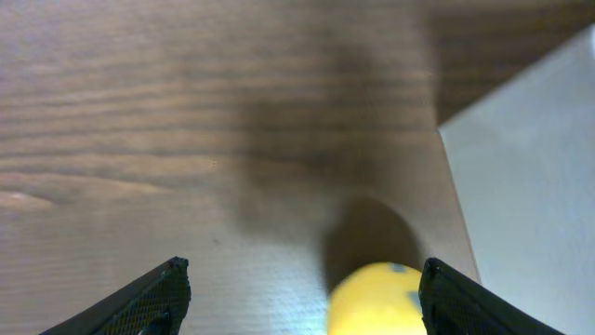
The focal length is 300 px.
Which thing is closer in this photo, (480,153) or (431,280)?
(431,280)

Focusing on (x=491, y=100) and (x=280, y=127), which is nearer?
(x=491, y=100)

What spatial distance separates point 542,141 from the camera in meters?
0.094

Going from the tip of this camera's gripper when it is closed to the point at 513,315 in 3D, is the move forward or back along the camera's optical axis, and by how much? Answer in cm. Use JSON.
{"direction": "back", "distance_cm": 3.4}

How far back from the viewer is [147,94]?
0.194 meters

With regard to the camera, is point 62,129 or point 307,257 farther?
point 62,129

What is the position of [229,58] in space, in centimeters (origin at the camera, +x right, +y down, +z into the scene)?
(-4.5, -7.0, 19.2)

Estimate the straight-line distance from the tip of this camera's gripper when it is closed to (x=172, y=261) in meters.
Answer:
0.038

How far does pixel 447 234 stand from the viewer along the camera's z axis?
168 millimetres

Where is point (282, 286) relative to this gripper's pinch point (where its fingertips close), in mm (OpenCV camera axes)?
(-10, 34, 78)

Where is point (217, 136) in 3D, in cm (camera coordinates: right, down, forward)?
(-5.2, -2.0, 18.7)

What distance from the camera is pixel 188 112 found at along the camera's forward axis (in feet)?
0.625

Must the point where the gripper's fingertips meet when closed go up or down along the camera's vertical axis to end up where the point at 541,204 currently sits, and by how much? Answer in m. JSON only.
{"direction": "up", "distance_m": 0.022}

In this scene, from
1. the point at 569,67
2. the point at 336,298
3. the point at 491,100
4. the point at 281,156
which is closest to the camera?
the point at 569,67

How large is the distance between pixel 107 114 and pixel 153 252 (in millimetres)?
94

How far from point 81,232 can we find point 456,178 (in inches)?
8.95

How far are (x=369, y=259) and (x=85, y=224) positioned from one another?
0.177 metres

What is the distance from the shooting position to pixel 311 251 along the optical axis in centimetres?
17.4

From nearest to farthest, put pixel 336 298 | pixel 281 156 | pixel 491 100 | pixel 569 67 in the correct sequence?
pixel 569 67, pixel 491 100, pixel 336 298, pixel 281 156

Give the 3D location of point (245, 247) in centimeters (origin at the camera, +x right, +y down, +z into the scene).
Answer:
(-3.2, 4.7, 17.8)

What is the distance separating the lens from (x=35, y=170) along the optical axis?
0.196 metres

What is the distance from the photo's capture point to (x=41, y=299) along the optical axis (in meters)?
0.186

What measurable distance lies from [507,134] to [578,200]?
0.034 metres

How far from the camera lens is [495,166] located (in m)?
0.123

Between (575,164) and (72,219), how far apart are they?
0.248 metres

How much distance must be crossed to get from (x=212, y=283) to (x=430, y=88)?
17.3cm

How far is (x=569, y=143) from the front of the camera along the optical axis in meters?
0.084
